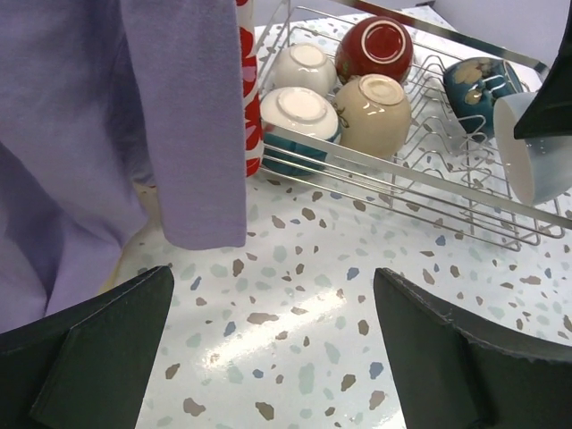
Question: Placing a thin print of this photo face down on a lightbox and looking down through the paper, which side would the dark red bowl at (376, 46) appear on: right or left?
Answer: Left

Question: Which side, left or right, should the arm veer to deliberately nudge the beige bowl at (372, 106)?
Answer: Right

